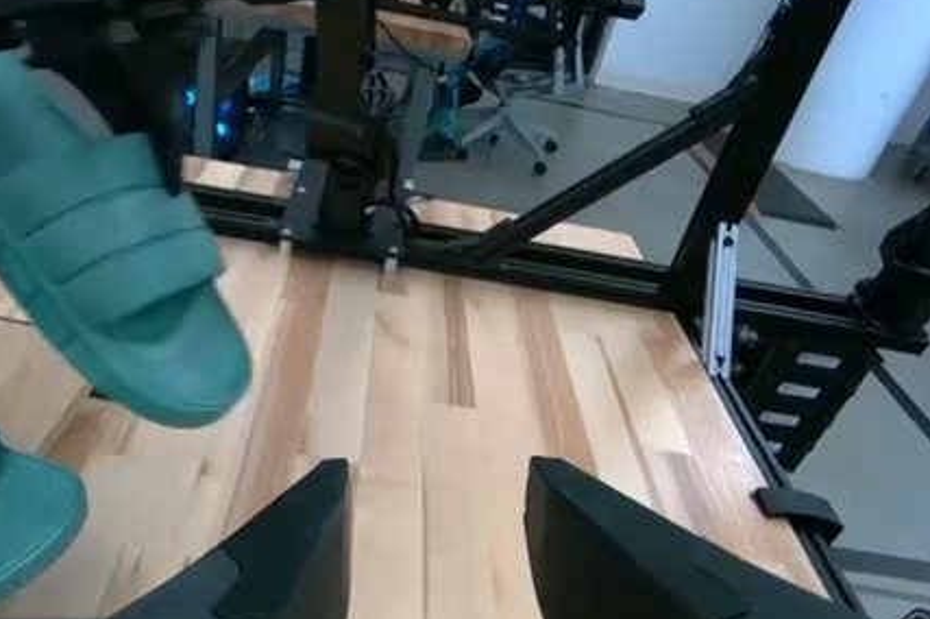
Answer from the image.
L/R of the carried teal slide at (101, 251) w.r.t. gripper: left
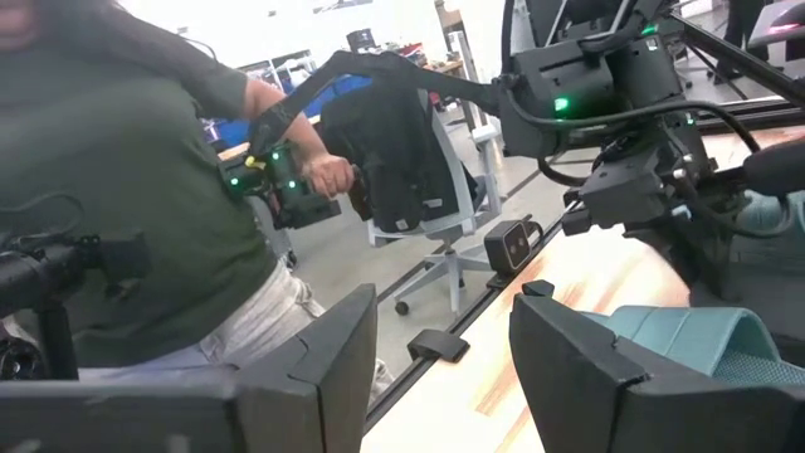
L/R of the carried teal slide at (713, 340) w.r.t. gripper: right
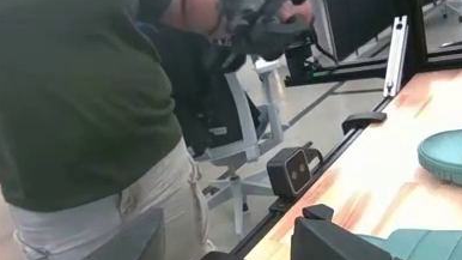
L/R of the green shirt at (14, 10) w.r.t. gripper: left
